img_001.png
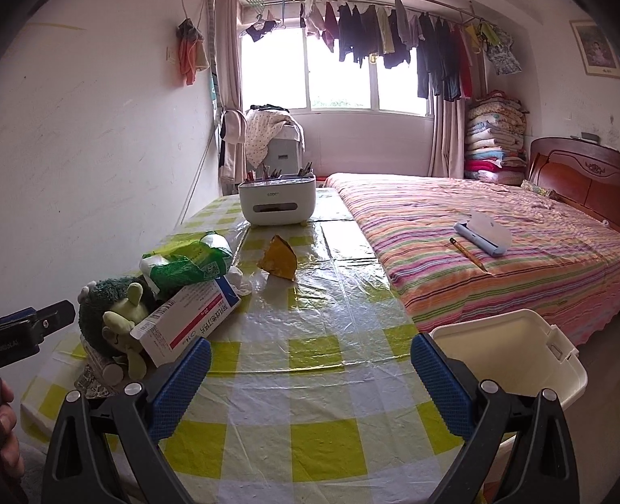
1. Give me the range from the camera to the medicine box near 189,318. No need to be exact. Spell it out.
Twenty-four centimetres
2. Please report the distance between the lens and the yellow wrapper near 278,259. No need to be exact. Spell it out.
Forty centimetres
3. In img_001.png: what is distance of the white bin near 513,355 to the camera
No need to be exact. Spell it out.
Twenty-seven centimetres
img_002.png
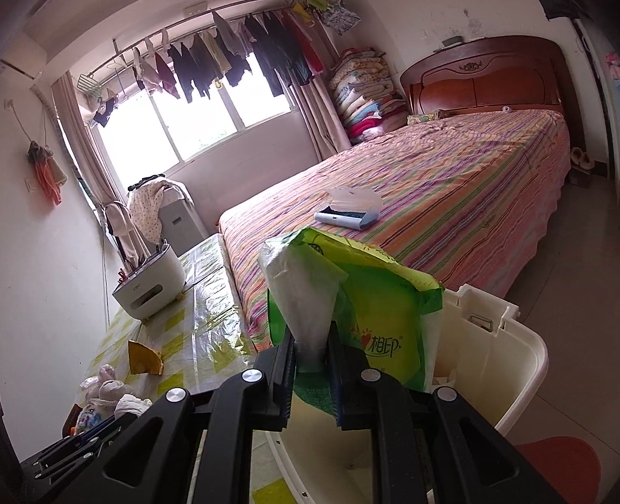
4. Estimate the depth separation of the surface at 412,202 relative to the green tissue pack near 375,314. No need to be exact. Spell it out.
Thirty-three centimetres
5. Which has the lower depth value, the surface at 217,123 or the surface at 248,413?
The surface at 248,413
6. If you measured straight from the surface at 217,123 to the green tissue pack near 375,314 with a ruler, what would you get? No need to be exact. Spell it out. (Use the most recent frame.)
Two hundred ninety-nine centimetres
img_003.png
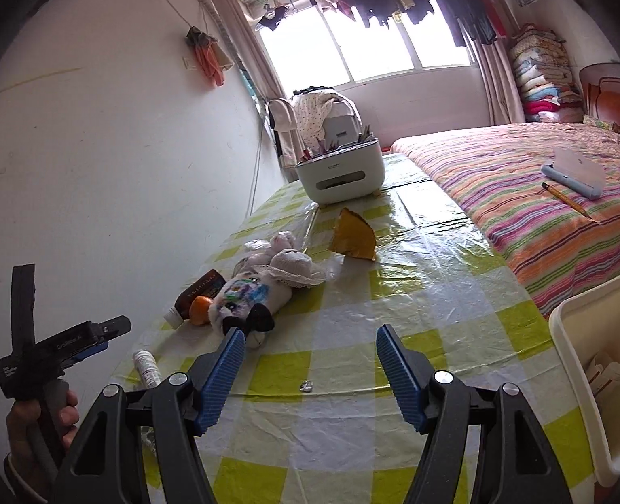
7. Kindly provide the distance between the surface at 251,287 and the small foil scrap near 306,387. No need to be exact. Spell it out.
Thirteen centimetres
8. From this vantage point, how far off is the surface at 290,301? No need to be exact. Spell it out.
Thirty centimetres
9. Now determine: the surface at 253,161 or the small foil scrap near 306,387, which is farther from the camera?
The surface at 253,161
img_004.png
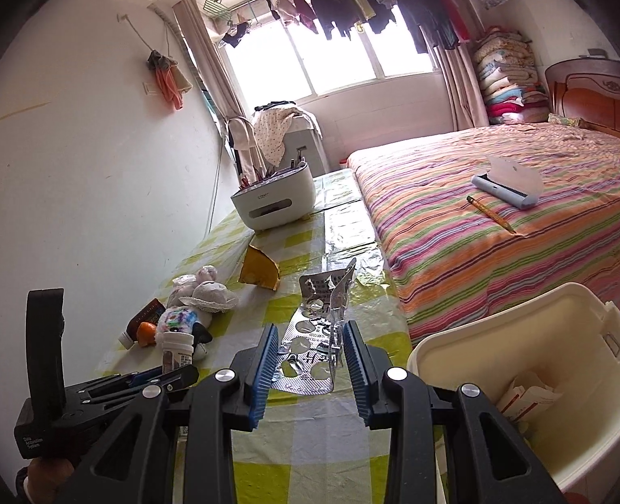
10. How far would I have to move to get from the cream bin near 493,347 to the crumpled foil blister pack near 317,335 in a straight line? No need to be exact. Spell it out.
Eighteen centimetres
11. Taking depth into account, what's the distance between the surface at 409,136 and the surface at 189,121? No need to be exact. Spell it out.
Two hundred twenty-two centimetres
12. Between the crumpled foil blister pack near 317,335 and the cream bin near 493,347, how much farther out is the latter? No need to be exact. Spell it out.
Five centimetres
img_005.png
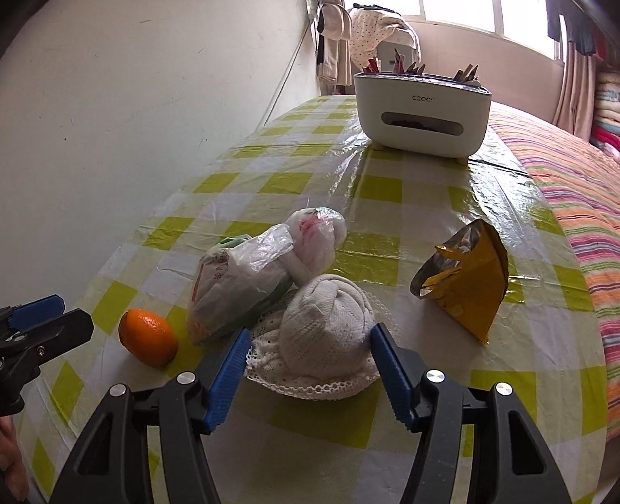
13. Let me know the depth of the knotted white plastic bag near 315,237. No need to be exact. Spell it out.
Fourteen centimetres
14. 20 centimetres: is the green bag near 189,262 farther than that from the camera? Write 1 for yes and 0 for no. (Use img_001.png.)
1
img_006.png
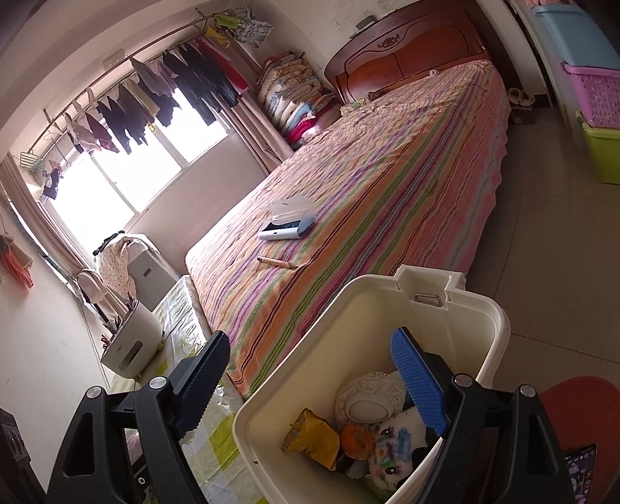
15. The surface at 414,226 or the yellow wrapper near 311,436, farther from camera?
The surface at 414,226
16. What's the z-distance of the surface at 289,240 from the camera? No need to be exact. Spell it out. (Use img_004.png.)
Fifty-two centimetres
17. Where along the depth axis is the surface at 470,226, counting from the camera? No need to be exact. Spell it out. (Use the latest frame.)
Fifty-seven centimetres
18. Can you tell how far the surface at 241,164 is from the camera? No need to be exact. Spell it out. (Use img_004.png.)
One hundred seventy-three centimetres
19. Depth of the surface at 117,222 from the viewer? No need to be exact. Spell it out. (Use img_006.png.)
Two hundred twelve centimetres
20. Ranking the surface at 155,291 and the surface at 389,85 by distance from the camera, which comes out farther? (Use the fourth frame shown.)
The surface at 389,85
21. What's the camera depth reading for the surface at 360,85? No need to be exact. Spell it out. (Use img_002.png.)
Two hundred eleven centimetres
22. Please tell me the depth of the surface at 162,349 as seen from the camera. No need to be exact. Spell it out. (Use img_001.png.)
Twenty centimetres
